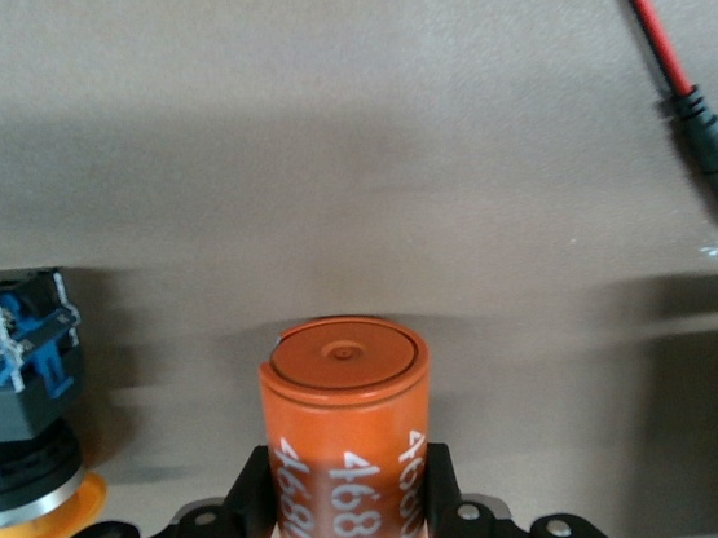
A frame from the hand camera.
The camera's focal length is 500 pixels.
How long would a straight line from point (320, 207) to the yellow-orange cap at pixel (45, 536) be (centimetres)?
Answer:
12.2 cm.
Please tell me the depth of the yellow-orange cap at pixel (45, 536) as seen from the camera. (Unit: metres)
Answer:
0.145 m.
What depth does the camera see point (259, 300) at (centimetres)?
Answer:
15.2 cm.
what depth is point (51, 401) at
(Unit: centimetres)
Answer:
14.0 cm.
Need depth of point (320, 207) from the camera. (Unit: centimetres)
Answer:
14.3 cm.
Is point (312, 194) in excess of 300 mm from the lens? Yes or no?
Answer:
No.
